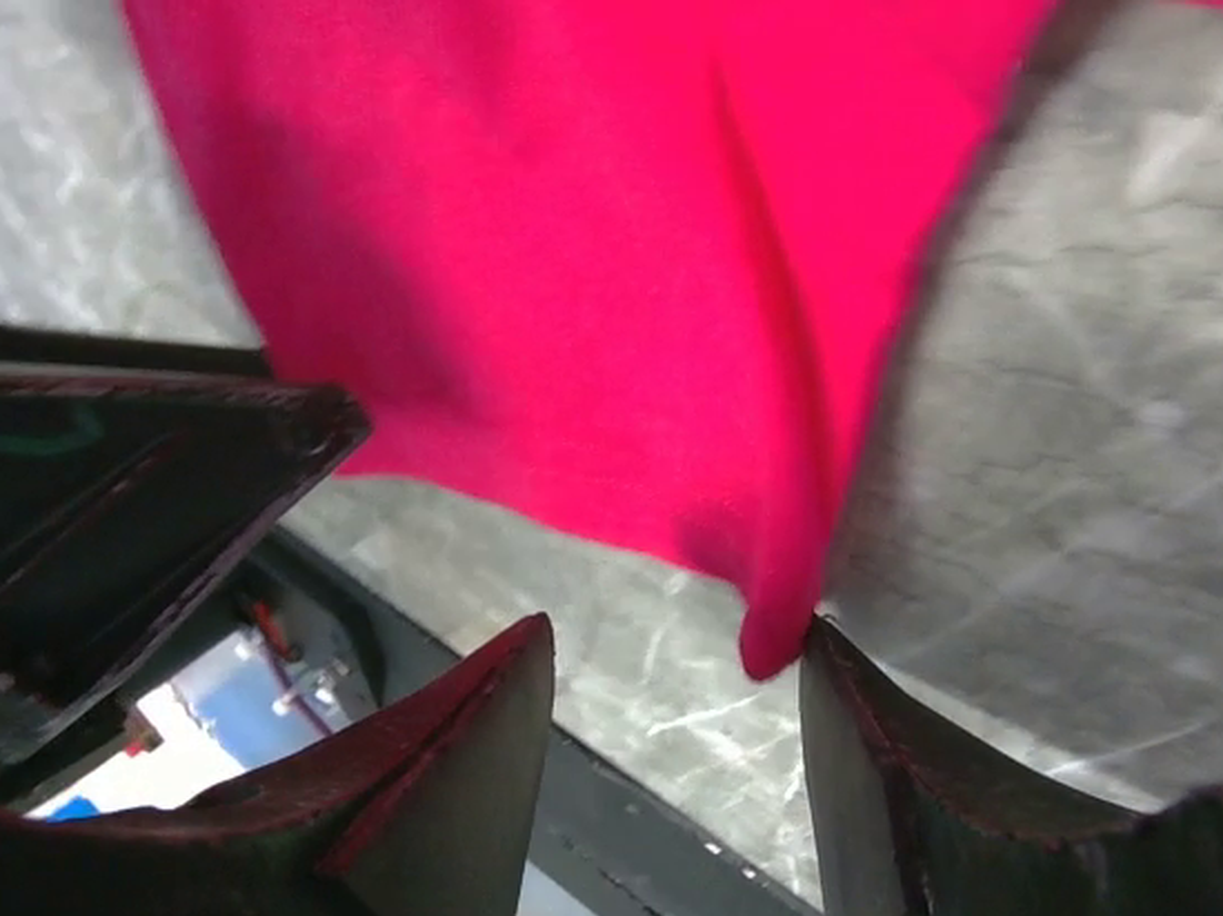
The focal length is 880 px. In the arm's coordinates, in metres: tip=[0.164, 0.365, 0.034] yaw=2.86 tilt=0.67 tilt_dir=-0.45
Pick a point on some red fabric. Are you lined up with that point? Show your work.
Red fabric: at (594, 243)
Going straight down, the gripper lands at: (727, 585)
Gap right in the image ≈ -0.025 m
Gap up in the image ≈ 0.057 m
Image right, in the arm's axes = (cos(yaw), sin(yaw)) = (cos(2.86), sin(2.86)) = (-0.961, 0.278)
Image up, in the arm's axes = (-sin(yaw), cos(yaw)) = (-0.278, -0.961)
Move = gap right · image right + gap up · image up = -0.025 · (-0.961, 0.278) + 0.057 · (-0.278, -0.961) = (0.008, -0.062) m
Goal = tip + move = (0.164, 0.365) + (0.008, -0.062) = (0.172, 0.303) m
Length of the move = √(0.008² + (-0.062)²) = 0.063 m
Lined up (within 0.02 m)? 0.063 ≥ 0.02, so no
